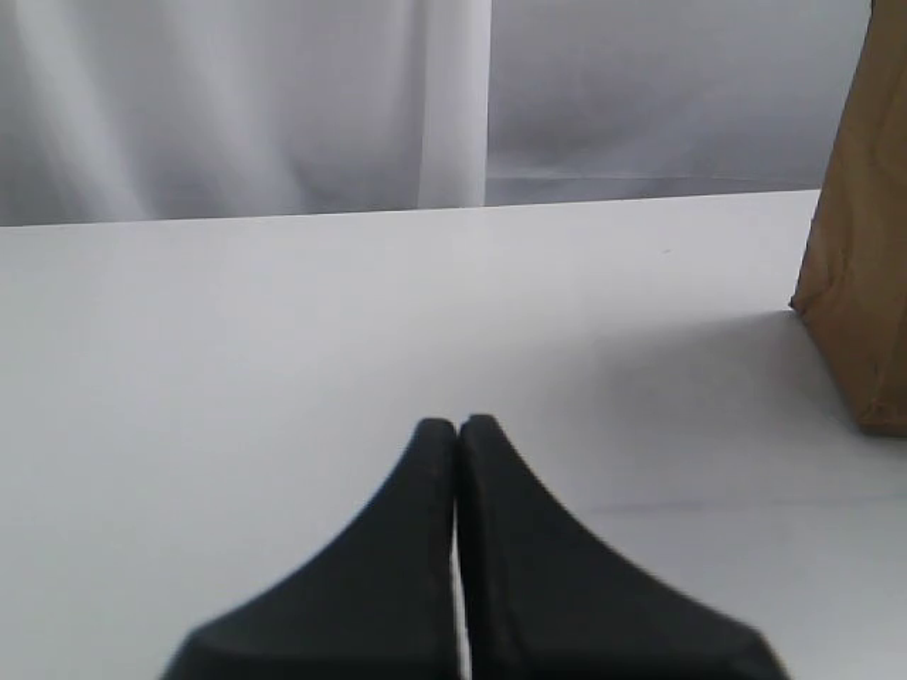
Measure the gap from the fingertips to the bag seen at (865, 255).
About 0.353 metres from the bag seen at (865, 255).
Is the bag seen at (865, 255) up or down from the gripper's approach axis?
Move down.
